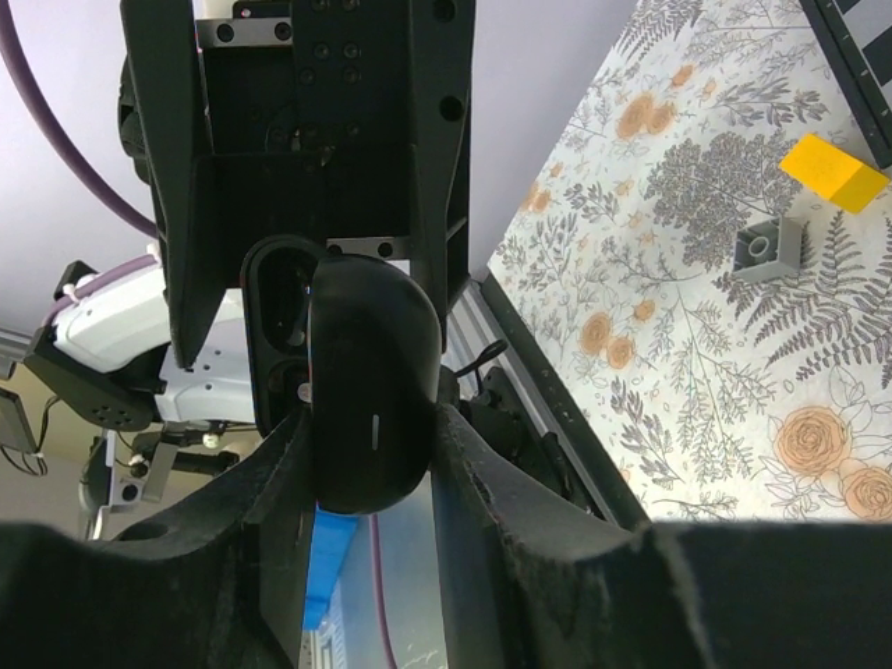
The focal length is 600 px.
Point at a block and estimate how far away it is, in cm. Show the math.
Position in the image: (846, 181)
Edges: (791, 149), (873, 197)
Span in pixels = sqrt((873 - 791)**2 + (197 - 149)**2) = 95 px
Real span ~ 5.4 cm
Distance = focal length * real span / span in pixels = 600 * 5.4 / 95 = 34.1 cm
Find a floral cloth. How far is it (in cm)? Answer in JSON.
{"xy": [768, 393], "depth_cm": 36.5}
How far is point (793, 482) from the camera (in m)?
0.336
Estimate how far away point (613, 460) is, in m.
0.467
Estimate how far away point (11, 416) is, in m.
0.786
